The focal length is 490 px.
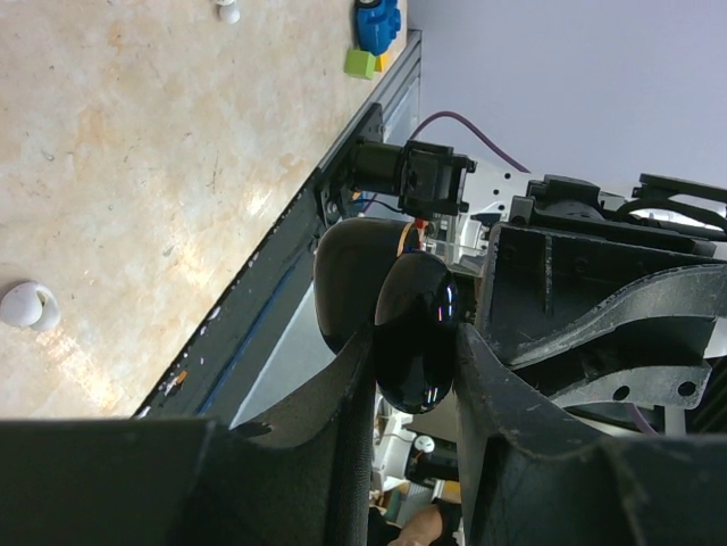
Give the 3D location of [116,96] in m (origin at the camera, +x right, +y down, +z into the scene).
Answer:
(-0.131, -0.094, 0.275)

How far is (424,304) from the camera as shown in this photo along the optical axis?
125 mm

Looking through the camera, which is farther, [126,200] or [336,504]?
[126,200]

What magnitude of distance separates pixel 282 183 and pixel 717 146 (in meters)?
0.697

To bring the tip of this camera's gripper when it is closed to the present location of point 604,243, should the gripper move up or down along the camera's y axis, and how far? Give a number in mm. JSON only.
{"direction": "up", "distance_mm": 31}

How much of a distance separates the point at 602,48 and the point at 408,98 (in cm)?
30.6

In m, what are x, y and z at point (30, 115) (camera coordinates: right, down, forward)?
(-0.149, -0.071, 0.236)

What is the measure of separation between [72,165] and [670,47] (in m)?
0.754

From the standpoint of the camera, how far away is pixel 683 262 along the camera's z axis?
18.5 cm

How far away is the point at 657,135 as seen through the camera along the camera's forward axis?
748 mm

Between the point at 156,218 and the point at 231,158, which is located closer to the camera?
the point at 156,218

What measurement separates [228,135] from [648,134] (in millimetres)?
689

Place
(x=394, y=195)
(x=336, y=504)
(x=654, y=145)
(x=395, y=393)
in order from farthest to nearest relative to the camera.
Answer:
(x=654, y=145) > (x=394, y=195) > (x=395, y=393) > (x=336, y=504)

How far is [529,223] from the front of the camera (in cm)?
21.2

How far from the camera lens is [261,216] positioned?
455 millimetres

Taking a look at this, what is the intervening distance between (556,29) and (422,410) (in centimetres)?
74.1

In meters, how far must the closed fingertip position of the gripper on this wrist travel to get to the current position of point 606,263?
0.096

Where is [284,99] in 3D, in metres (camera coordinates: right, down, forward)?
(-0.068, -0.153, 0.441)

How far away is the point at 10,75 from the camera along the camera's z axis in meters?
0.224

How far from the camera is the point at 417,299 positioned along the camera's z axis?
0.408 feet

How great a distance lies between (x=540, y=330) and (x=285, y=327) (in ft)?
1.347

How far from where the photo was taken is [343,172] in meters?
0.582

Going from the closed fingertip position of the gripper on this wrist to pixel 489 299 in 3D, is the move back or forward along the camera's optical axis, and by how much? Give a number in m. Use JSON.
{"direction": "forward", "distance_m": 0.021}

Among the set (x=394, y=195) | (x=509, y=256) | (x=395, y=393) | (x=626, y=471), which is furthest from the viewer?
(x=394, y=195)

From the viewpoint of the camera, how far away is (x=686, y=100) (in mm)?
694

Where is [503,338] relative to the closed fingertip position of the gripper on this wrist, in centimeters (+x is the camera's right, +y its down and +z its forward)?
(2.8, 0.1, 0.3)

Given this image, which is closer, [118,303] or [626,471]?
[626,471]
